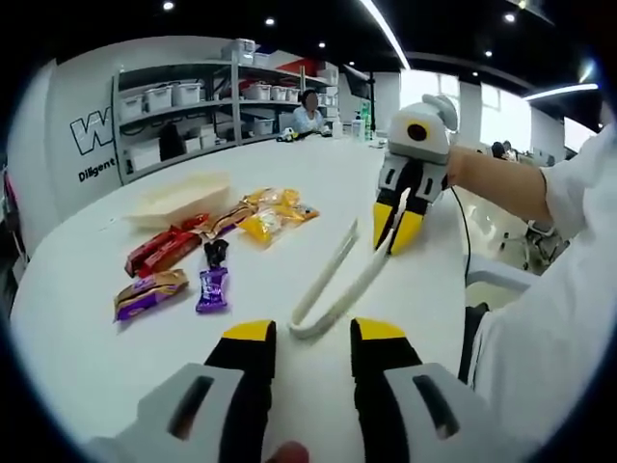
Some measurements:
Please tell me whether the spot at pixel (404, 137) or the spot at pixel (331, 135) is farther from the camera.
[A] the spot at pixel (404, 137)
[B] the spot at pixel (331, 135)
B

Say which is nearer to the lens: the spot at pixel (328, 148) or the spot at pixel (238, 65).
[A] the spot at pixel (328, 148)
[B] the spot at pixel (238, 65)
A

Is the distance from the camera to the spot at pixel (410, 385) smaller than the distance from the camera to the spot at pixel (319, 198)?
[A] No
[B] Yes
B

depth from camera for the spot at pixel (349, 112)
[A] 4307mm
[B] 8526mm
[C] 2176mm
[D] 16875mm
A

